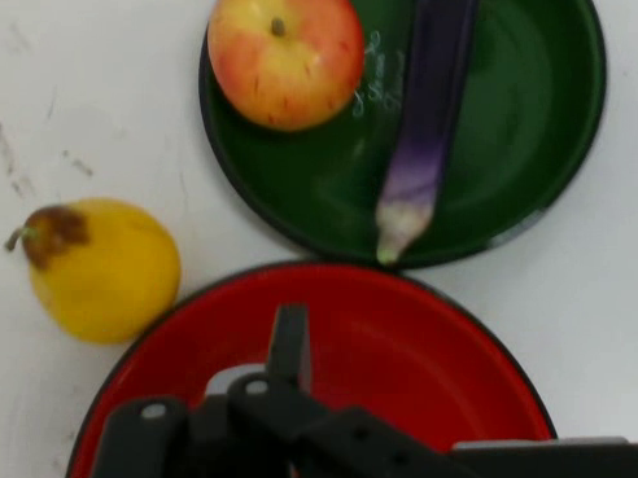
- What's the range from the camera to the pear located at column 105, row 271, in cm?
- 38.5 centimeters from the camera.
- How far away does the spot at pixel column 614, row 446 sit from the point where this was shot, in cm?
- Close to 11.4 centimeters.
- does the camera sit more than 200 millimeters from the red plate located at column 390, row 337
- yes
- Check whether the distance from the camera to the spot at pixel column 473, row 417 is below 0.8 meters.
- yes
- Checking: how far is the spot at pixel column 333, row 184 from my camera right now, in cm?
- That's 45.0 centimeters.
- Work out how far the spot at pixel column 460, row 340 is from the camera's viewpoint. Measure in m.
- The depth is 0.385 meters.
